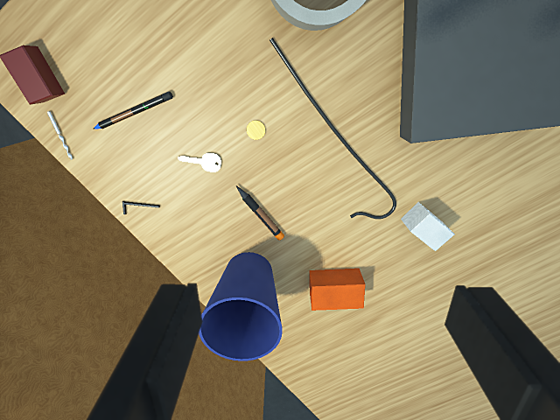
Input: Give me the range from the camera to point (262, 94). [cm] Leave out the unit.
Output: 33.8
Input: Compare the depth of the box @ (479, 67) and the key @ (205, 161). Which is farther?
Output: key
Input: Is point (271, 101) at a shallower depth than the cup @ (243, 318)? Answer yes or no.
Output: yes
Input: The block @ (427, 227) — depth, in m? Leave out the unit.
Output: 0.364
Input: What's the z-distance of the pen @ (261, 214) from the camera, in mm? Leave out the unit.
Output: 385
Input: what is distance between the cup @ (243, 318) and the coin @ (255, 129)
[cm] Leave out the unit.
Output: 23.0
